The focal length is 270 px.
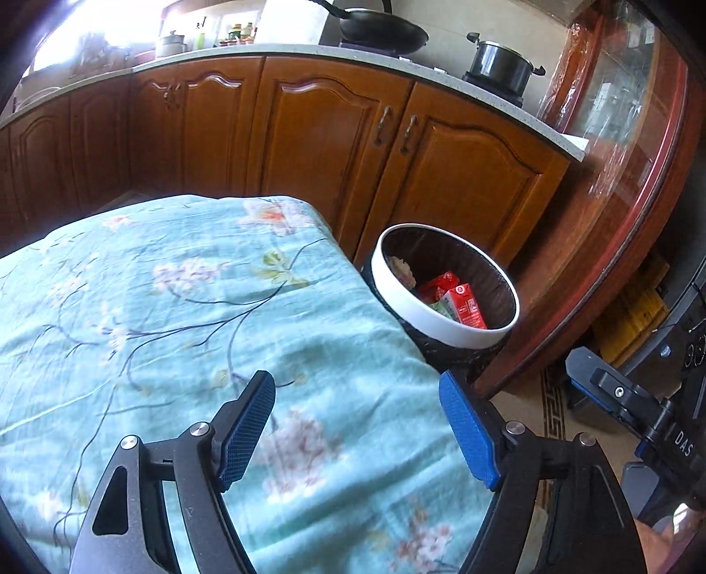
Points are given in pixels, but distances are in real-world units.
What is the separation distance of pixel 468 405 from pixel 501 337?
0.236 meters

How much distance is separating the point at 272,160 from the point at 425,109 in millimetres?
501

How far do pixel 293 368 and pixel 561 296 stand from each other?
0.722 meters

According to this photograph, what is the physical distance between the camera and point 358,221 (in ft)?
2.667

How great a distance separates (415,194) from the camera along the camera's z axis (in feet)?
2.291

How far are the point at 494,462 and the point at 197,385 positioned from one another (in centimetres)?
19.7

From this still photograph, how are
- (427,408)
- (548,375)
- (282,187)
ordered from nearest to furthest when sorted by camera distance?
(427,408) → (282,187) → (548,375)

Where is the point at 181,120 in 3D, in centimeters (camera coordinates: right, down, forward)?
(-71.0, -73.8, 75.2)

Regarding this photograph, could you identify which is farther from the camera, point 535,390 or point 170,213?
point 535,390

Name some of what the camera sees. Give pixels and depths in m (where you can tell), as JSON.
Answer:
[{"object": "pot", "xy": [498, 66]}, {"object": "red curved cabinet", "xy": [618, 220]}, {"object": "red carton", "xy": [465, 304], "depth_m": 0.345}, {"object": "pale green floral cloth", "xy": [176, 318], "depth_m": 0.207}, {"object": "black pan", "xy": [379, 26]}]

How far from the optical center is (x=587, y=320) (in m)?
0.492

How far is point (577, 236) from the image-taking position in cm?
52.3

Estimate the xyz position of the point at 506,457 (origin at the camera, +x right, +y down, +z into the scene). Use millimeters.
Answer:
(44, 45, 61)

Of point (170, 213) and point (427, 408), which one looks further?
point (170, 213)

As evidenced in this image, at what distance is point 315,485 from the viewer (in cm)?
14.8

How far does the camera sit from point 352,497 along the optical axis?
0.149 m

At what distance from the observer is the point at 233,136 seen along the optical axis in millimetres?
751

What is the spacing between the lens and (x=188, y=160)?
2.843 feet
